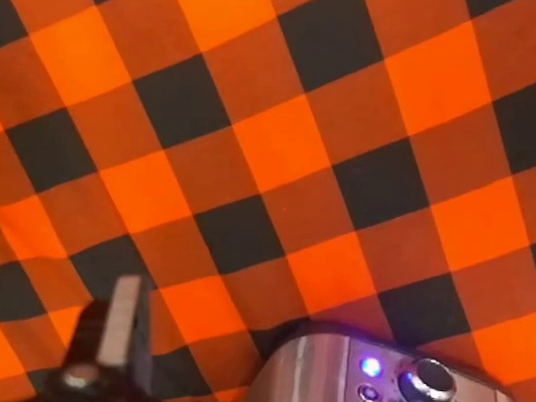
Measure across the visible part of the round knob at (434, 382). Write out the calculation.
Actual size ≈ 2.6 cm
Opposite edges: (399, 376), (455, 386)
Apparent size = √((455 - 399)² + (386 - 376)²) = 57 px
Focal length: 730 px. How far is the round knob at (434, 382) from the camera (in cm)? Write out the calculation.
Distance = focal length · actual size / apparent size = 730 · 2.6 / 57 = 33.3 cm
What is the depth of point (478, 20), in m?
0.317
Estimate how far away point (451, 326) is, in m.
0.389
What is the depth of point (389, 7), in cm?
32.3
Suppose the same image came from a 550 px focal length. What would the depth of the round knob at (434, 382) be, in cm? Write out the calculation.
Distance = focal length · actual size / apparent size = 550 · 2.6 / 57 = 25.1 cm
